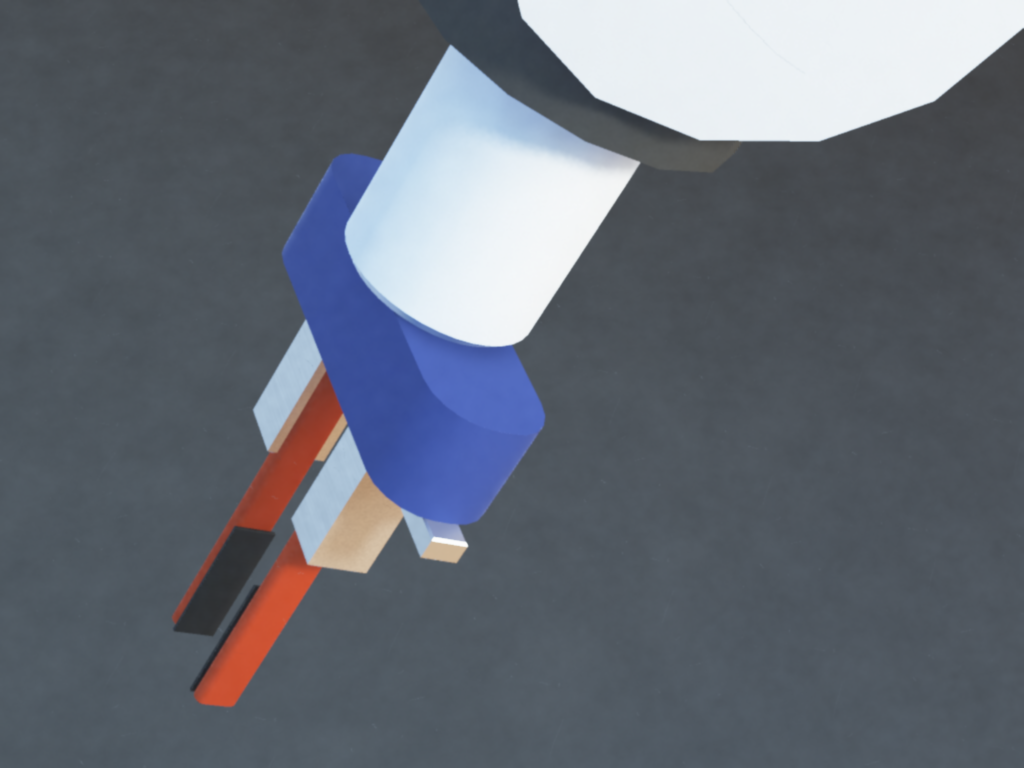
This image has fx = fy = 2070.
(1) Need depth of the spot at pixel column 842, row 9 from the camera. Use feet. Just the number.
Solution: 1.2
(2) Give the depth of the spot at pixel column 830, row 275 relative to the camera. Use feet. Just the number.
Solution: 7.0
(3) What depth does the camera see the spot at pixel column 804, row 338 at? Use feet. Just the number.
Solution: 6.8
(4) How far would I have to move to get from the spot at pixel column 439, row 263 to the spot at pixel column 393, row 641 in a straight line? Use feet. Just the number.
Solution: 4.6
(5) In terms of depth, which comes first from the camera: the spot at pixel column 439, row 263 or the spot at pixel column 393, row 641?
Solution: spot at pixel column 439, row 263
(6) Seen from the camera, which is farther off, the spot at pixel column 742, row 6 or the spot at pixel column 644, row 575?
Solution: spot at pixel column 644, row 575
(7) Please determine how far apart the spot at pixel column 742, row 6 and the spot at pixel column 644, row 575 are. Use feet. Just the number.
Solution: 4.9
